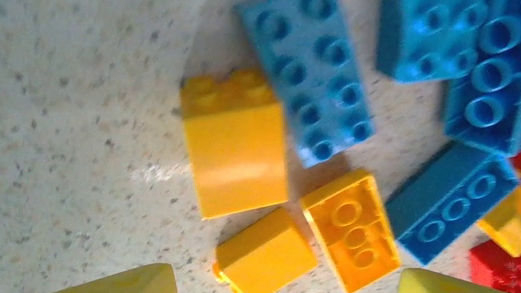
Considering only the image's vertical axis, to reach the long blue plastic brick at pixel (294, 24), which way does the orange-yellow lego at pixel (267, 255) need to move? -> up
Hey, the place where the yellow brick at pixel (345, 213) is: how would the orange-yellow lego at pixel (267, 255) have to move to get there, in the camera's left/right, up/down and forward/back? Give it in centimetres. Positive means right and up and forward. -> 3.4, 1.9, -0.5
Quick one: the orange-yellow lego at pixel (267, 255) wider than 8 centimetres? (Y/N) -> N
